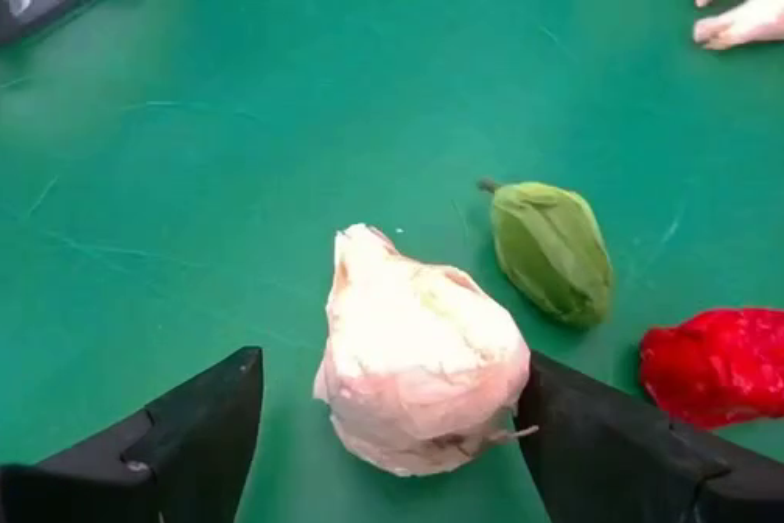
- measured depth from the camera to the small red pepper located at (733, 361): 102 millimetres.
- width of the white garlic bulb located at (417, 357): 36 millimetres.
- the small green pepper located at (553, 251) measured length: 36 millimetres.
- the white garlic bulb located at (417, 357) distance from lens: 85 millimetres.
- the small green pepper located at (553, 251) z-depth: 118 millimetres.
